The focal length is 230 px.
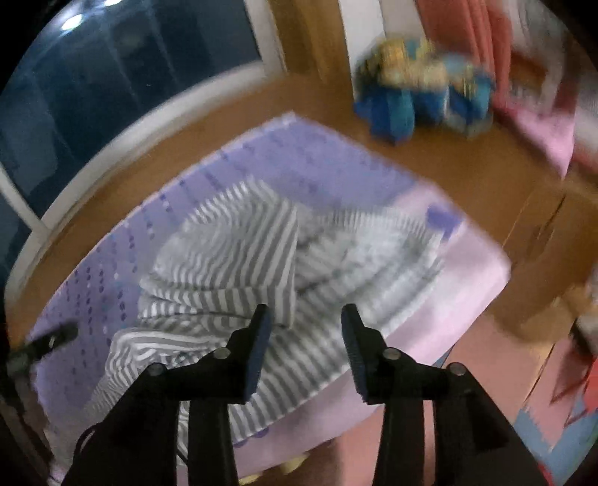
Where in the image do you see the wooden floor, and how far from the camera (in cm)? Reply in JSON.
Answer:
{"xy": [467, 180], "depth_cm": 25.5}

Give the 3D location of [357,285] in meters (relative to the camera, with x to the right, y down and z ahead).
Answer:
(0.047, 0.030, 0.185)

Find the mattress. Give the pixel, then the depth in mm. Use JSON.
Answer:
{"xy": [318, 161], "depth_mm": 308}

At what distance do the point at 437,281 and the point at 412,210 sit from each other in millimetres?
84

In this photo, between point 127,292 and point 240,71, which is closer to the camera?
point 127,292

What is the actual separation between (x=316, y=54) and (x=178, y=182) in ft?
1.175

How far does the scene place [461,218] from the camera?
0.205 metres

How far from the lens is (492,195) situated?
23.4 cm

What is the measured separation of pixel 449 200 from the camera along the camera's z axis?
0.780 ft

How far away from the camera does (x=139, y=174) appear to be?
31.1 cm

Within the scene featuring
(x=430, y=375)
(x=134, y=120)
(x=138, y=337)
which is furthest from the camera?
(x=134, y=120)

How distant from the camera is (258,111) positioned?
14.22 inches

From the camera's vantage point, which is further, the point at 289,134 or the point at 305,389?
the point at 289,134

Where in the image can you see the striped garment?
[239,269]

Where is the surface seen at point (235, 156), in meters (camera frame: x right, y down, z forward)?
(-0.111, -0.157, 0.357)

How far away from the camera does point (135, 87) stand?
0.269 metres

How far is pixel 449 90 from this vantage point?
250mm

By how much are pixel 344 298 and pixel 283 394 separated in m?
0.093

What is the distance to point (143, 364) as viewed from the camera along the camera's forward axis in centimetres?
14.7

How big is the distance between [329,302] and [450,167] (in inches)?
10.75
